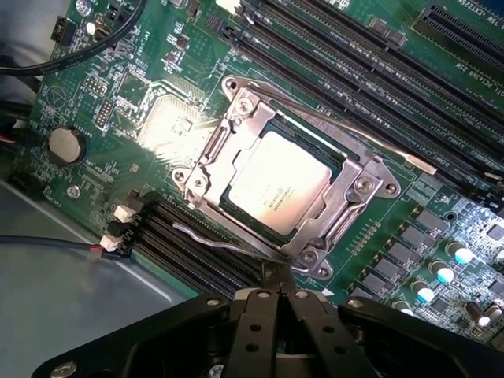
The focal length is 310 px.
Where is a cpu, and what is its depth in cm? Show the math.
Pixel: (279, 183)
Opposite edges: (253, 216), (302, 149)
Apparent size = √((302 − 253)² + (216 − 149)²) = 83 px
Physical size ≈ 4.2 cm
Distance = focal length × physical size / apparent size = 310 × 4.2 / 83 = 15.7 cm
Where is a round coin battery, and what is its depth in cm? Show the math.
Pixel: (65, 143)
Opposite edges: (66, 126), (66, 164)
Apparent size = 164 − 126 = 38 px
Physical size ≈ 2.2 cm
Distance = focal length × physical size / apparent size = 310 × 2.2 / 38 = 17.9 cm
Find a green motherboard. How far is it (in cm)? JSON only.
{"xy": [119, 168], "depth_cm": 17.7}
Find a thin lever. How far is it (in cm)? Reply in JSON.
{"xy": [378, 141], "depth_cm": 14.6}
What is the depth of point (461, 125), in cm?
13.7
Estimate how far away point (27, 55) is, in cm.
18.7
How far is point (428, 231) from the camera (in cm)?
15.2
